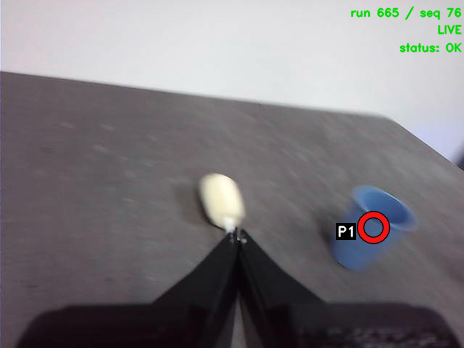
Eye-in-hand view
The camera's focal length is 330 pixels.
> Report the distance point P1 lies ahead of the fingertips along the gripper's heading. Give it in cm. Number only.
25.8
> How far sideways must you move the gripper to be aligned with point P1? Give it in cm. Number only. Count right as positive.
17.5
